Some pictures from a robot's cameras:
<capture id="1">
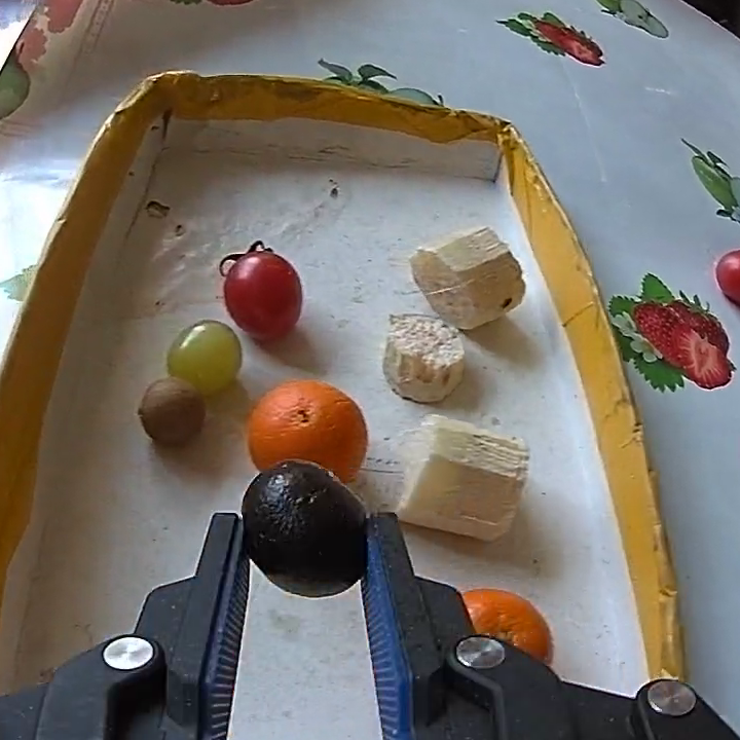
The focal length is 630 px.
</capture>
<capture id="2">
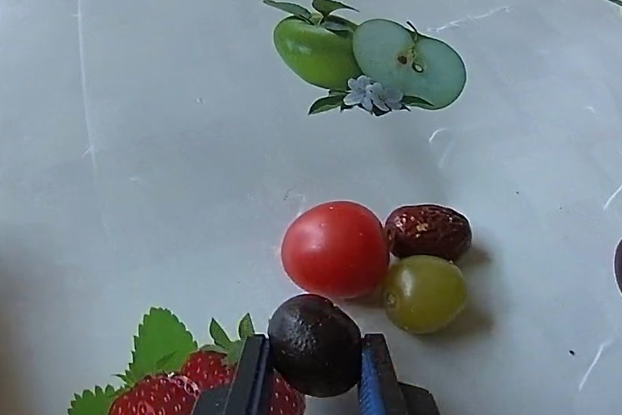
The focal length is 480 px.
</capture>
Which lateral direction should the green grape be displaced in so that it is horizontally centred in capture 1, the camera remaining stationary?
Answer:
right
